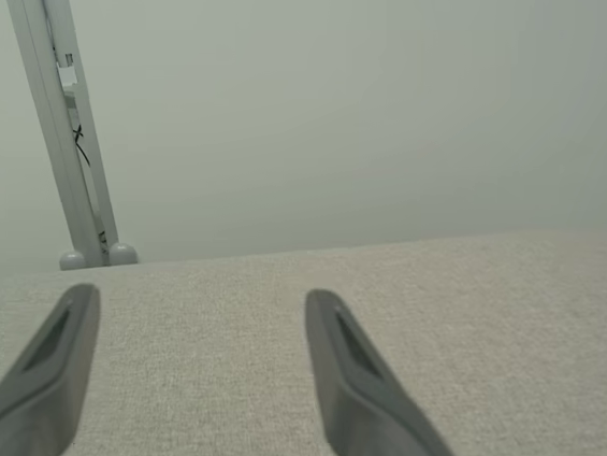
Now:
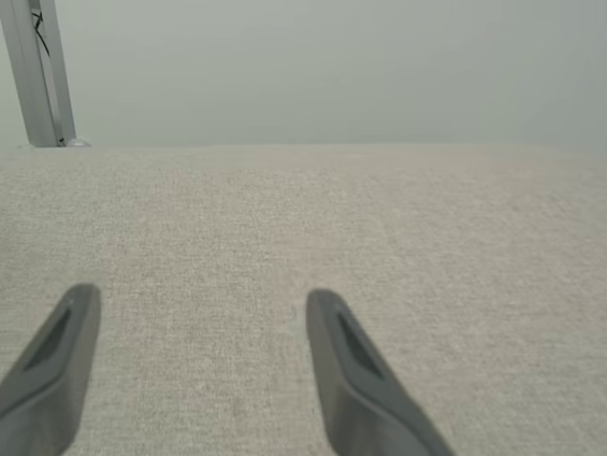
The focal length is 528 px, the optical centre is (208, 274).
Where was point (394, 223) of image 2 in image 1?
[450, 342]
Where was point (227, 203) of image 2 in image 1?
[275, 328]
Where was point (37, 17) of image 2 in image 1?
[75, 131]
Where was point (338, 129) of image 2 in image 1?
[375, 214]
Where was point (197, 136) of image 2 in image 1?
[234, 229]
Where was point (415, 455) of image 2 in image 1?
on the gripper
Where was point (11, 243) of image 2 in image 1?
hidden
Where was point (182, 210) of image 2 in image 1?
[230, 339]
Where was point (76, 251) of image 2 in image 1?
[129, 394]
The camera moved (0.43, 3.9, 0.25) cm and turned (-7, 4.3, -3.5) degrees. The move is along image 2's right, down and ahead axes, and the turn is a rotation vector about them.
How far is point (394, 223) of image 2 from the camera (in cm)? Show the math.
Match in image 1: (450, 342)
Lens distortion: small
Without the rotation = (450, 342) rotated by (7, -4.3, 3.5) degrees = (399, 289)
Parallax in y = 289 - 223 = 66 px
Pixels from centre = 289 - 274 = 15 px
Depth = (focal length * move down - pixels from centre * move ahead) / parallax = (528 * 3.9 - 15 * 0.25) / 66 = (2059.2 - 3.75) / 66 = 2055.45 / 66 = 31.1 cm
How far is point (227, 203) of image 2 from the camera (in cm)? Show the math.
Match in image 1: (275, 328)
Lens distortion: small
Without the rotation = (275, 328) rotated by (7, -4.3, 3.5) degrees = (233, 266)
Parallax in y = 266 - 203 = 63 px
Pixels from centre = 266 - 274 = -8 px
Depth = (focal length * move down - pixels from centre * move ahead) / parallax = (528 * 3.9 - (-8) * 0.25) / 63 = (2059.2 - (-2)) / 63 = 2061.2 / 63 = 32.7 cm
